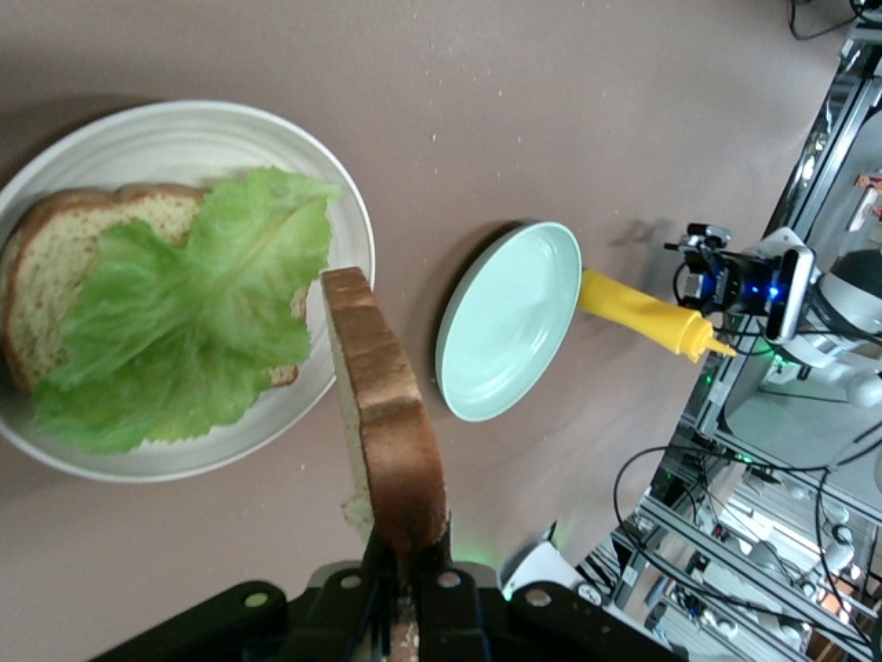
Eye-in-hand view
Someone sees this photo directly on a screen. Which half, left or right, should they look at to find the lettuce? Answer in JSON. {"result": "left"}
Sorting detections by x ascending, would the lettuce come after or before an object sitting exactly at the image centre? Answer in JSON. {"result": "before"}
